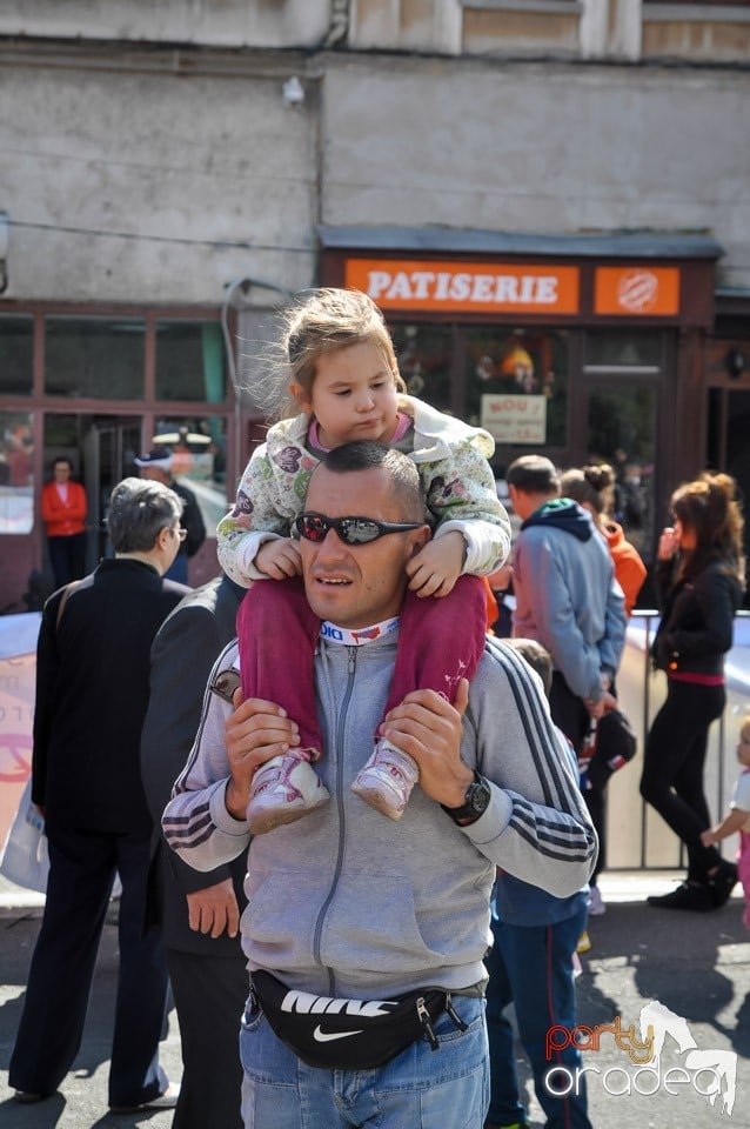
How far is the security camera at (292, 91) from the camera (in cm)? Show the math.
Opposite edges: (294, 75), (294, 107)
Real size ≈ 32.9 cm
Apparent size = 107 - 75 = 32 px
Focal length ≈ 1400 px
Distance = focal length · real size / apparent size = 1400 · 32.9 / 32 = 1439.4 cm
